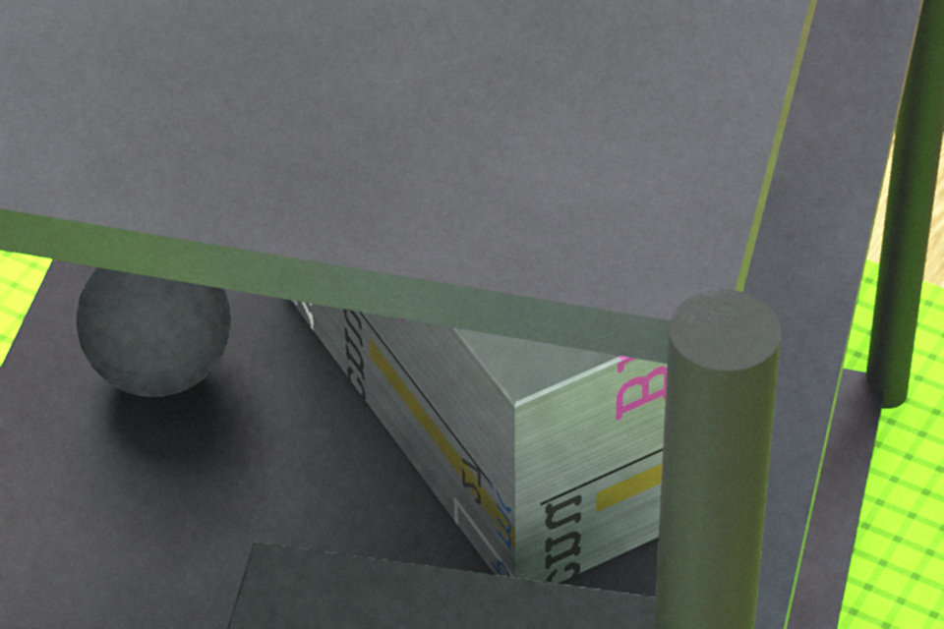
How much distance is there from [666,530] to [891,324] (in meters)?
0.64

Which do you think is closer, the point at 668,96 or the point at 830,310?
the point at 668,96

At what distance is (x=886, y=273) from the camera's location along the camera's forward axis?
1.08m

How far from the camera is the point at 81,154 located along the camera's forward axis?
0.47m

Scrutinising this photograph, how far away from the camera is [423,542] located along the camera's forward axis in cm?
74.8

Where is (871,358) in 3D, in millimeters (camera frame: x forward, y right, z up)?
(1119, 149, -16)

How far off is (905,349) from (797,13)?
0.63m

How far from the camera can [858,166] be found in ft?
2.76

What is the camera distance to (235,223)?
18.23 inches

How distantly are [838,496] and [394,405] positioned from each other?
1.203 ft

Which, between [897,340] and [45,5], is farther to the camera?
[897,340]

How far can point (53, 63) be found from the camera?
48.9 cm

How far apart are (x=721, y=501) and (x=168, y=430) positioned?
1.097 feet

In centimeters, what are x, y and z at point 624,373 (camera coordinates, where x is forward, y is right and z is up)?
(69.5, 3.6, -1.4)

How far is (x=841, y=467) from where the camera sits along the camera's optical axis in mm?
1100

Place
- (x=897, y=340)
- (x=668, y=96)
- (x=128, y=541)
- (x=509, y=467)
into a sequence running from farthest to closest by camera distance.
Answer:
(x=897, y=340) > (x=128, y=541) > (x=509, y=467) > (x=668, y=96)

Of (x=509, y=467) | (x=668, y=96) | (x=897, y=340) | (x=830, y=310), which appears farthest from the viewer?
(x=897, y=340)

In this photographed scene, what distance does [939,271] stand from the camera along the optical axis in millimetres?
2163

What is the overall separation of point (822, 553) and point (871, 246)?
113.1 centimetres

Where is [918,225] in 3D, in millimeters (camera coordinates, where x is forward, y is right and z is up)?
(1062, 159, 32)

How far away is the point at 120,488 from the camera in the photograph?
29.98 inches

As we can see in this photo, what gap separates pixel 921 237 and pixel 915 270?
1.7 centimetres
